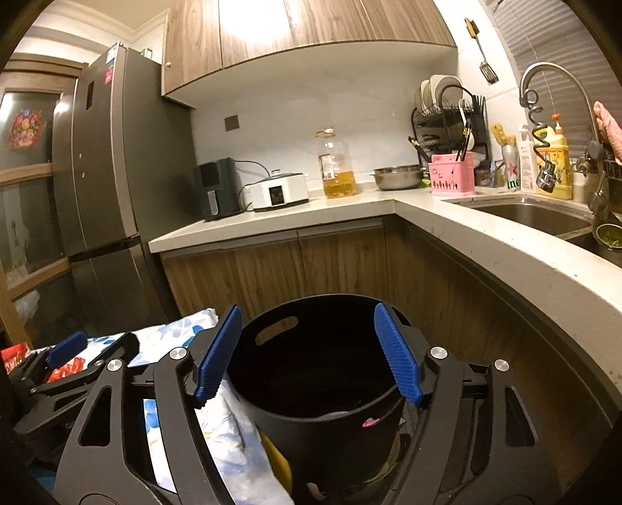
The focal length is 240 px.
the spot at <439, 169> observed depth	65.3 cm
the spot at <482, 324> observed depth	29.5 cm
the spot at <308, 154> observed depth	124.7 cm
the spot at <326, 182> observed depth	108.7 cm
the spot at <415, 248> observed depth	65.2 cm
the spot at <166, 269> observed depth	89.6 cm
